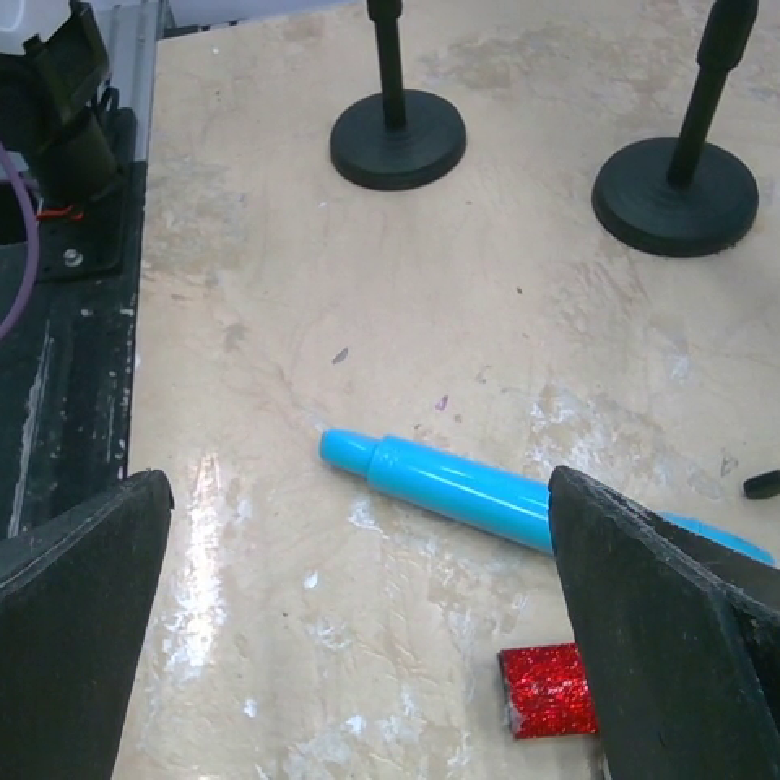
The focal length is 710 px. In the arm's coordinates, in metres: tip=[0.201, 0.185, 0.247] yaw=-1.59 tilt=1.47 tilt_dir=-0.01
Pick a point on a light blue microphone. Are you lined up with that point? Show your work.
Light blue microphone: at (470, 498)
Where the gripper would land if it went straight down: (412, 751)
Error right in the image ≈ 0.038 m
Error up in the image ≈ 0.113 m
Image right, in the arm's axes = (cos(yaw), sin(yaw)) = (cos(-1.59), sin(-1.59)) = (-0.019, -1.000)
Image up, in the arm's axes = (-sin(yaw), cos(yaw)) = (1.000, -0.019)
Move = error right · image right + error up · image up = 0.038 · (-0.019, -1.000) + 0.113 · (1.000, -0.019) = (0.112, -0.040) m
Target = tip + move = (0.201, 0.185) + (0.112, -0.040) = (0.313, 0.145) m
Distance to move = √(0.112² + (-0.040)²) = 0.119 m
Lined up (within 0.02 m)? 0.119 ≥ 0.02, so no
